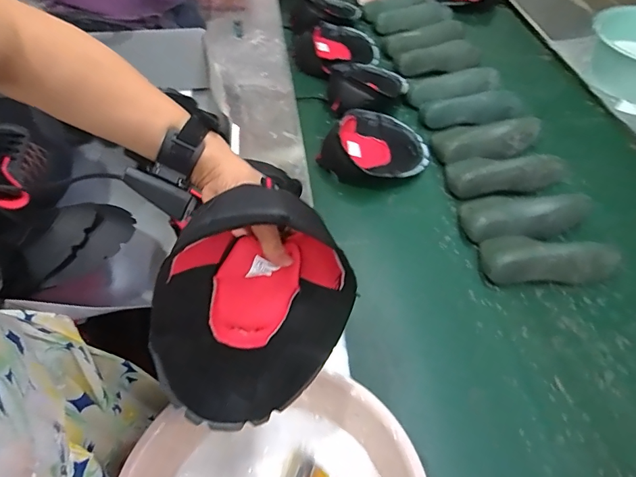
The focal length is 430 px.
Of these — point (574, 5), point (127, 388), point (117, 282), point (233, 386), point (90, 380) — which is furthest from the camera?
point (574, 5)

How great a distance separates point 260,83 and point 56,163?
58.6cm

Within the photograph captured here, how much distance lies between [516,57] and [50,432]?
4.803 feet

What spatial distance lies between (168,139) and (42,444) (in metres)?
0.259

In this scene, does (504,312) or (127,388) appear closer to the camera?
(127,388)

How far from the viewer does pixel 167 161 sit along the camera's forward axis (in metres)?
0.414

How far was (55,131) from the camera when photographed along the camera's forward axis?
0.705 meters

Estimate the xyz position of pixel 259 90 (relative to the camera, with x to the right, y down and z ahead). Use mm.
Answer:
(-149, -377, 1088)

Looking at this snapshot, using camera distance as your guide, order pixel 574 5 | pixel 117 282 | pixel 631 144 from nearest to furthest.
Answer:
pixel 117 282 → pixel 631 144 → pixel 574 5

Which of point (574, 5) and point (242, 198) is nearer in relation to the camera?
point (242, 198)

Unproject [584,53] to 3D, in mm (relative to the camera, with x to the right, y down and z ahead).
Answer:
(764, -531, 1221)

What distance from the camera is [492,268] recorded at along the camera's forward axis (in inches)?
29.48

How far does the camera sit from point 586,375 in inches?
26.53

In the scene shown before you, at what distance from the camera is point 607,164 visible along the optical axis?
1.010 metres

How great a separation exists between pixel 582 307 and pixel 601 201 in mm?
301

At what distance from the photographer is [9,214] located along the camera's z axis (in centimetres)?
60.9

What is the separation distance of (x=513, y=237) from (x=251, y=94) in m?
0.697

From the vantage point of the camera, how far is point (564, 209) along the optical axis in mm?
808

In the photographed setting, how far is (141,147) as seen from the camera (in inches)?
16.15

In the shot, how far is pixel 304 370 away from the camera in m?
0.430

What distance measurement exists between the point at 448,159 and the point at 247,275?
676mm

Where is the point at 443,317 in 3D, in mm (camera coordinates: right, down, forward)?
(216, 136, 734)
